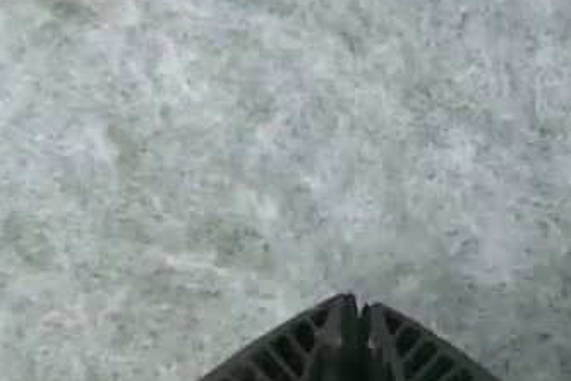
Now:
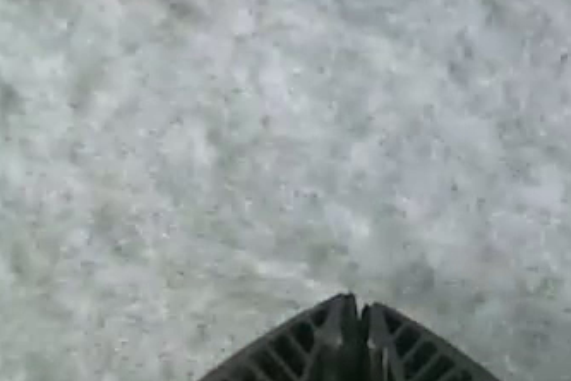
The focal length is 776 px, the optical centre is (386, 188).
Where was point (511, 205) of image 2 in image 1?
[424, 170]
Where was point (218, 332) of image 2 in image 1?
[139, 330]
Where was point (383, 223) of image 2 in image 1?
[294, 203]
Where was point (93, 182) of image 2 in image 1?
out of view
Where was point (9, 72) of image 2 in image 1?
out of view
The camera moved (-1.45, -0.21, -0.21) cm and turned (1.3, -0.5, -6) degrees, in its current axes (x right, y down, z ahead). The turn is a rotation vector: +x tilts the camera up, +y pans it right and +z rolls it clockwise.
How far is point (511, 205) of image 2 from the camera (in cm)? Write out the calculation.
In image 1: (424, 170)
Lens distortion: small
With the camera's turn undone = (424, 170) rotated by (-1.3, 0.5, 6) degrees = (432, 192)
Parallax in x = 432 - 511 = -79 px
Pixels from centre = 432 - 386 = 46 px
Depth = (focal length × move right - pixels from centre × move ahead) / parallax = (776 × (-1.45) - 46 × (-0.21)) / (-79) = (-1125.2 - (-9.66)) / (-79) = -1115.54 / (-79) = 14.1 cm
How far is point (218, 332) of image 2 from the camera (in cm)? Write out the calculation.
In image 1: (139, 330)
Lens distortion: small
With the camera's turn undone = (139, 330) rotated by (-1.3, 0.5, 6) degrees = (131, 321)
Parallax in x = 131 - 218 = -87 px
Pixels from centre = 131 - 386 = -255 px
Depth = (focal length × move right - pixels from centre × move ahead) / parallax = (776 × (-1.45) - (-255) × (-0.21)) / (-87) = (-1125.2 - 53.55) / (-87) = -1178.75 / (-87) = 13.5 cm
